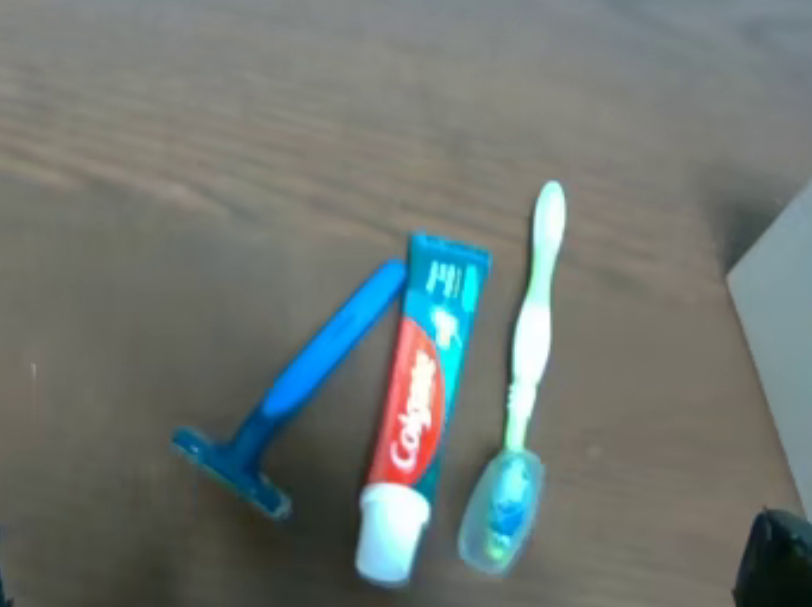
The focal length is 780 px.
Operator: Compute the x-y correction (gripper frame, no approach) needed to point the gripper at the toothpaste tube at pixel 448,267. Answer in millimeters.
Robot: right: 38mm and down: 58mm
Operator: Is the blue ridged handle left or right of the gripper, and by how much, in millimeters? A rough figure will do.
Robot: left: 13mm
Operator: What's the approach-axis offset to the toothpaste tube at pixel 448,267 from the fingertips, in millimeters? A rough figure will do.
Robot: 210mm
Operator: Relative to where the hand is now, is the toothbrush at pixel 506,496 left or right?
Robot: right
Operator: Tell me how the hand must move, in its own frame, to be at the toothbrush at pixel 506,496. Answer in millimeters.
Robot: right: 47mm, down: 92mm and forward: 115mm
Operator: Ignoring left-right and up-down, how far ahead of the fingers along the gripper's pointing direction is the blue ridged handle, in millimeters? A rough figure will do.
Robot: 154mm
